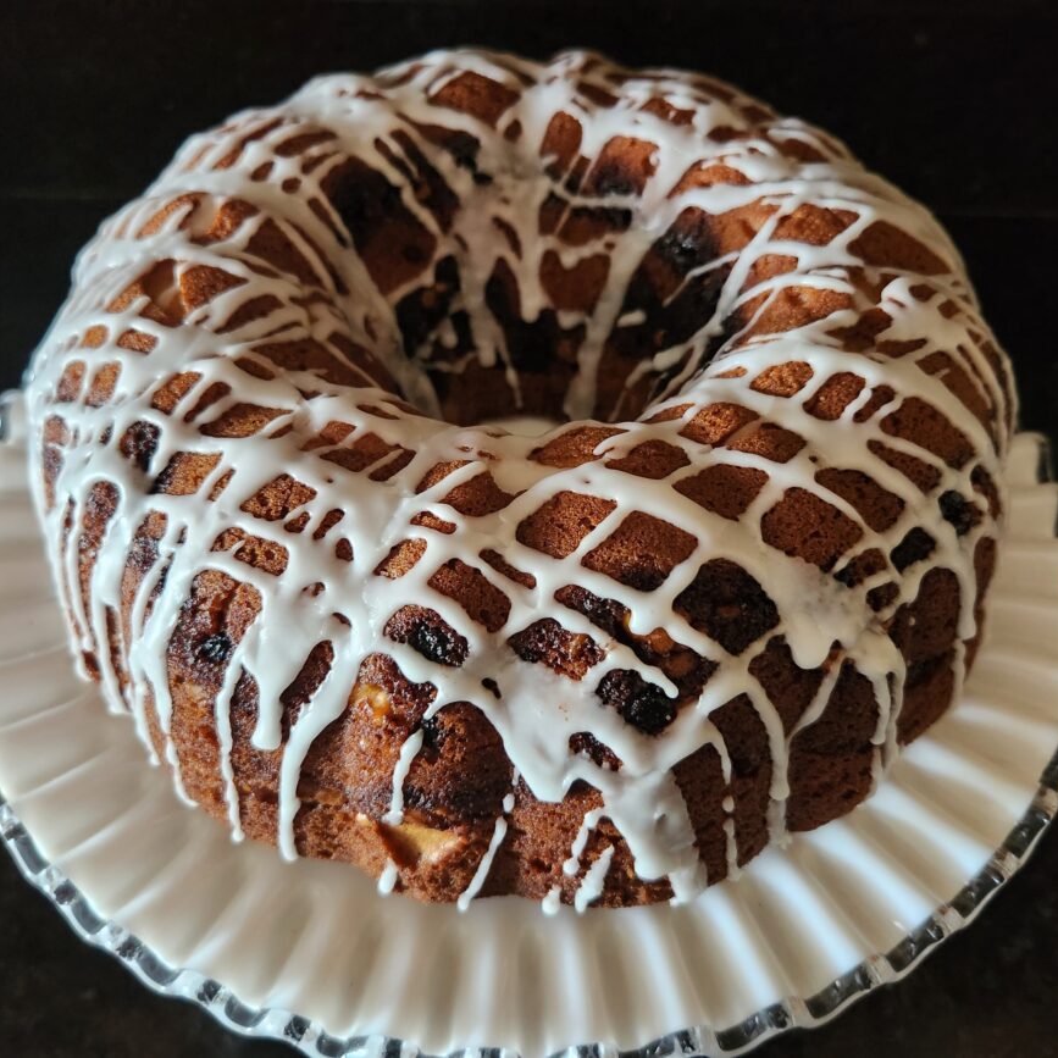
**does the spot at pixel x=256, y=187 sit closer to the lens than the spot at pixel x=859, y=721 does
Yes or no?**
No.

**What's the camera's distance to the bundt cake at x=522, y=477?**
About 43.7 cm.

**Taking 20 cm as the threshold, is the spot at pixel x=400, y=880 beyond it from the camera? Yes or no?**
Yes.

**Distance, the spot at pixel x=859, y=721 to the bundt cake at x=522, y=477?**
About 10.4 cm.

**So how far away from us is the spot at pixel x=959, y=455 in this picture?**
About 44.6 cm.

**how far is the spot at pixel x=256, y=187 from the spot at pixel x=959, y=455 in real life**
About 21.3 cm.

